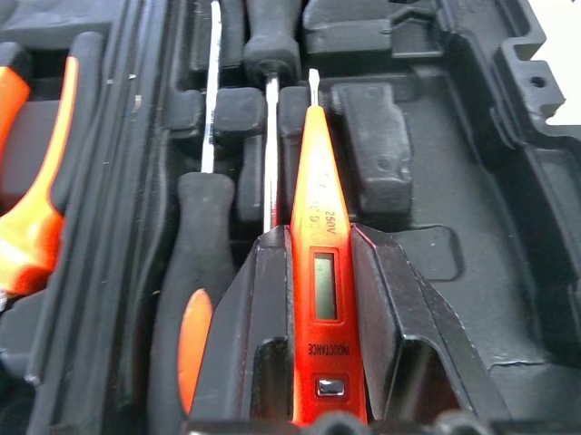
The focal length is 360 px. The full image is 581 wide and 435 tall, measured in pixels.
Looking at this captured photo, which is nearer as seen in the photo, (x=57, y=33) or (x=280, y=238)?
(x=280, y=238)

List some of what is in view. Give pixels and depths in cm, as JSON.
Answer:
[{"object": "case", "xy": [471, 181], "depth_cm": 13.1}, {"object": "orange tester screwdriver", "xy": [319, 245], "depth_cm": 9.3}]

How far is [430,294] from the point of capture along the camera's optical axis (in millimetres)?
68

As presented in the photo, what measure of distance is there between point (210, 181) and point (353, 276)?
0.186ft

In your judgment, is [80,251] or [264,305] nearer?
[264,305]

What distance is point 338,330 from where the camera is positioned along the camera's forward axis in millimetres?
83

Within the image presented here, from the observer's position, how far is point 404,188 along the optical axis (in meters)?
0.113

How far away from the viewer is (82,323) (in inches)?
3.77

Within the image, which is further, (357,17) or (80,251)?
(357,17)

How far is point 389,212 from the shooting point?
0.374ft

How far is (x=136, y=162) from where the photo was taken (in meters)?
0.115

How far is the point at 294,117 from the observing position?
126 millimetres

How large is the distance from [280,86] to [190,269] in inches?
3.19

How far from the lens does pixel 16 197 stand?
0.397 ft

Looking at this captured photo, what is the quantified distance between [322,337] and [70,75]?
131mm

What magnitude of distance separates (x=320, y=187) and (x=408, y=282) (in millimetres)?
41

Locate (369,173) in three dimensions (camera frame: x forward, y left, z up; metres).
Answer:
(0.115, -0.025, 0.014)

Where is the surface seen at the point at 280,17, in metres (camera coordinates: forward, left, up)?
(0.144, 0.004, 0.082)
